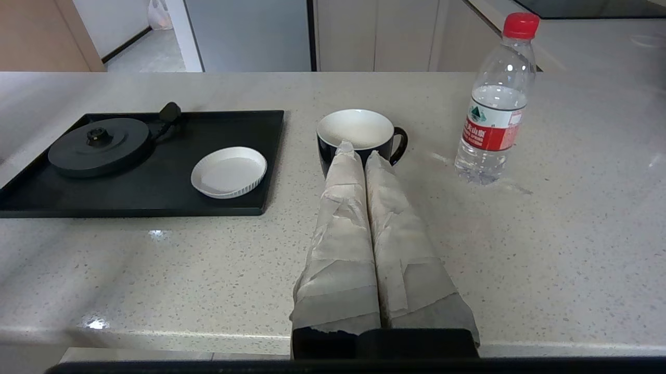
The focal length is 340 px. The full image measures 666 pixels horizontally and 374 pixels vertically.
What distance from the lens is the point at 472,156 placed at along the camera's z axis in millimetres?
422

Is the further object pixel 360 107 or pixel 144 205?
pixel 360 107

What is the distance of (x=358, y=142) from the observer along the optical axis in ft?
1.407

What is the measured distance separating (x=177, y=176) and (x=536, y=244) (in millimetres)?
464

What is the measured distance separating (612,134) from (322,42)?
1.531 metres

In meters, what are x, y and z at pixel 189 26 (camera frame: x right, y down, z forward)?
(-0.756, -0.842, 1.732)

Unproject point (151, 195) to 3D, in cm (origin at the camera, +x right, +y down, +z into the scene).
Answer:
(-24.2, 0.8, 44.4)

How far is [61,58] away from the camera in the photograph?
97.08 inches

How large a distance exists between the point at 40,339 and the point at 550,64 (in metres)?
0.942

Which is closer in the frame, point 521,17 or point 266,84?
point 521,17

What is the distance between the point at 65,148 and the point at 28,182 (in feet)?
0.211

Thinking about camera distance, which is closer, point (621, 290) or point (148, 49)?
point (621, 290)

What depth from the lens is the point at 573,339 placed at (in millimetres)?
306

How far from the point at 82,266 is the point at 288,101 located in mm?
399

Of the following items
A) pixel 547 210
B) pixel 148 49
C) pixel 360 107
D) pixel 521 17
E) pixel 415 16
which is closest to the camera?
pixel 521 17

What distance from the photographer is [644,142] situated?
51.5cm

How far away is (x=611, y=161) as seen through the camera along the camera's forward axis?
483mm

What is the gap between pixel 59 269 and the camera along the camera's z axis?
36.4 centimetres

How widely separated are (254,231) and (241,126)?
0.757ft

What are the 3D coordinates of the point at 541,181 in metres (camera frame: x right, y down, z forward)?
(0.277, -0.012, 0.454)

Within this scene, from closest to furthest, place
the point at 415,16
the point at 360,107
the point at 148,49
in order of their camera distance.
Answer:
the point at 360,107 → the point at 415,16 → the point at 148,49

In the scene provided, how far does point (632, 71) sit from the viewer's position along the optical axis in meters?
0.695

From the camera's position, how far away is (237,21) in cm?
175.1
